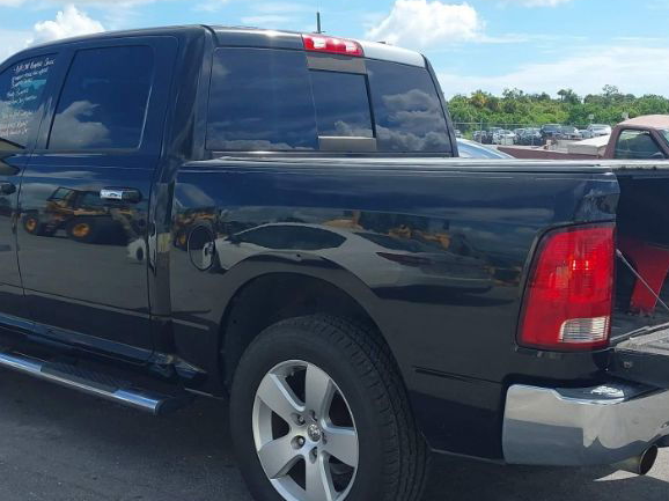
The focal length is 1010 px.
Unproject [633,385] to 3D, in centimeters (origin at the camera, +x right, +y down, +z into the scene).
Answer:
(95, 43, 313)

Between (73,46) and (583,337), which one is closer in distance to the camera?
(583,337)

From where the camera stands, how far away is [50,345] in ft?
16.8

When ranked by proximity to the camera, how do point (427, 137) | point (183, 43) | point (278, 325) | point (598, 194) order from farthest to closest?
point (427, 137) → point (183, 43) → point (278, 325) → point (598, 194)

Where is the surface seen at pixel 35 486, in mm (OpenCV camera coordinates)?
(-1304, 1034, 4489)

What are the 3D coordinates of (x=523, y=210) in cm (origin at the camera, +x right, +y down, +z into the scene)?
(58, -12, 308)

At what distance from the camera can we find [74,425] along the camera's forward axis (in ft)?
17.7

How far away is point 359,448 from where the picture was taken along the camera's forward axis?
11.5 ft

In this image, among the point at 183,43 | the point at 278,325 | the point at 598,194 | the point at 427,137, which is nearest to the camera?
the point at 598,194

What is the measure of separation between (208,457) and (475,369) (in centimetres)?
201

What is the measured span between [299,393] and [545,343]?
115 centimetres

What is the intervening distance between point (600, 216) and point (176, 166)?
1939 mm

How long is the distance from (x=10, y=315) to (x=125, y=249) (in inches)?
49.6

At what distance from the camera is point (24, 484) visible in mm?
4521

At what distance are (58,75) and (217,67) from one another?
104cm

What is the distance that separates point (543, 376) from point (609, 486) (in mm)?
1554

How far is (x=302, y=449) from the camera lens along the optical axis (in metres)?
3.77

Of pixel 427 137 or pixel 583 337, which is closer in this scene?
pixel 583 337

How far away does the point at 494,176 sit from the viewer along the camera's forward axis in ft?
10.4

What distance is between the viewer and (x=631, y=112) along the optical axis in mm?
50575

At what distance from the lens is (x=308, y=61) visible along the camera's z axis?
16.0 ft

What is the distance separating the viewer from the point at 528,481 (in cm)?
443

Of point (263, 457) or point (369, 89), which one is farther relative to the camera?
point (369, 89)
